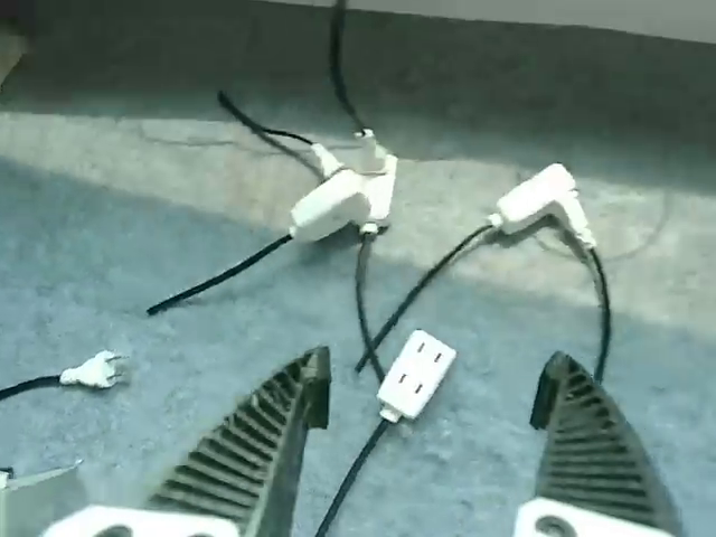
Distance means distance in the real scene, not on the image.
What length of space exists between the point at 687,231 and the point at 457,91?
0.604 feet

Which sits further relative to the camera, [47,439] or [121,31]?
[121,31]

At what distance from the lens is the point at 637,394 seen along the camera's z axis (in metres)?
0.296

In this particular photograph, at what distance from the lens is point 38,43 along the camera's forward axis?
48.3cm

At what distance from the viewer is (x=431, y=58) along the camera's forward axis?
39.3 centimetres

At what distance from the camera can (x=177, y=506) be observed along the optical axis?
0.264ft

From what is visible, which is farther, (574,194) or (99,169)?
(99,169)

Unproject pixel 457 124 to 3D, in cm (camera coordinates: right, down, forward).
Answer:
(6.4, -10.6, 37.1)

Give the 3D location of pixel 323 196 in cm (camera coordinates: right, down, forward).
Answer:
(-3.0, -4.8, 32.8)

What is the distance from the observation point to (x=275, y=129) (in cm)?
40.1

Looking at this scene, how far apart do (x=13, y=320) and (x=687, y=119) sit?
1.678 feet

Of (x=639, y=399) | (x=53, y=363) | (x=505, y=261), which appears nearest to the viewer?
(x=639, y=399)

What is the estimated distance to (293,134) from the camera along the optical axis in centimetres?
39.5

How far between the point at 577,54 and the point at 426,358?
0.251 meters

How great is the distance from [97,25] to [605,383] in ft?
1.724

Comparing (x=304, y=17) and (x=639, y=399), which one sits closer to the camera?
(x=639, y=399)

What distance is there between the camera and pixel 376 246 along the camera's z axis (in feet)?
1.163

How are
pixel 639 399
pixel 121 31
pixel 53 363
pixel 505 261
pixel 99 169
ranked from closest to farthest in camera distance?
pixel 639 399, pixel 505 261, pixel 53 363, pixel 99 169, pixel 121 31

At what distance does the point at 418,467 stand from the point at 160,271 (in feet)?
0.765

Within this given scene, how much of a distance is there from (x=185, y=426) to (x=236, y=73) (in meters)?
0.284

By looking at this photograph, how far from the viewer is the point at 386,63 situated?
0.399 m

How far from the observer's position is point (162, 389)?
0.351 metres

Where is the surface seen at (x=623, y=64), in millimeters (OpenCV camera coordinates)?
(180, -146, 360)
